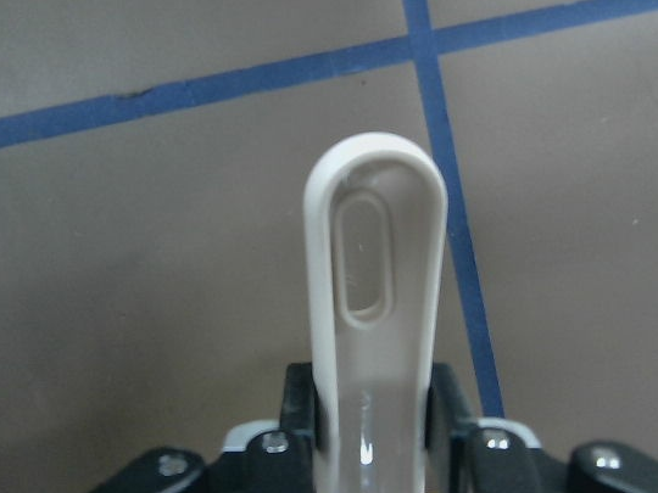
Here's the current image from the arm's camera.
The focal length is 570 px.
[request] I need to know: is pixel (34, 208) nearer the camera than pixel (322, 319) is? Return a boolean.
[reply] False
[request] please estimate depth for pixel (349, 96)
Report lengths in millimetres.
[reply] 220 mm.
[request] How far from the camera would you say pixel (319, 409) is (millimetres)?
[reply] 144 mm.
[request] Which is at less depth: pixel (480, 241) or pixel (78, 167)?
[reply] Pixel (78, 167).
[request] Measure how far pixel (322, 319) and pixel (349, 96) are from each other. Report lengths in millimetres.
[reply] 111 mm.
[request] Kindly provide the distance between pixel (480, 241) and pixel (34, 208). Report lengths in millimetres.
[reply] 172 mm.
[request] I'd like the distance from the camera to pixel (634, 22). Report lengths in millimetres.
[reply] 238 mm.
